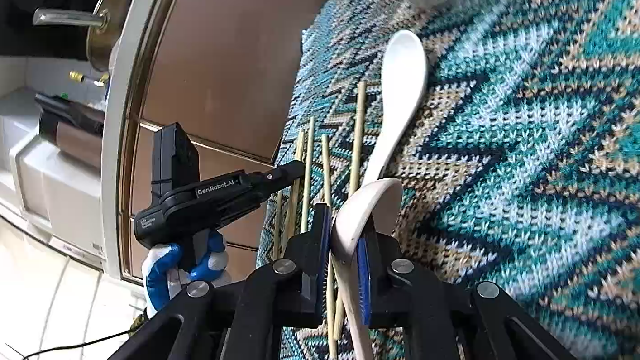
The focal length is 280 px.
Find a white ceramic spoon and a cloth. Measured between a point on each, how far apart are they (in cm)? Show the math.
White ceramic spoon: pixel (400, 85), depth ≈ 17.2 cm
Cloth: pixel (561, 149), depth ≈ 8.0 cm
Difference in the image plane ≈ 5.8 cm
Depth difference = 17.2 - 8.0 = 9.2 cm
Distance = √(difference in the image plane² + depth difference²) = √(5.8² + 9.2²) = 10.9 cm
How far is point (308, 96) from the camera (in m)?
0.374
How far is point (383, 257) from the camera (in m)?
0.084
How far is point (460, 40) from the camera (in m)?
0.146
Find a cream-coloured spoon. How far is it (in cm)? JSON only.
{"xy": [362, 212], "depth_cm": 10.6}
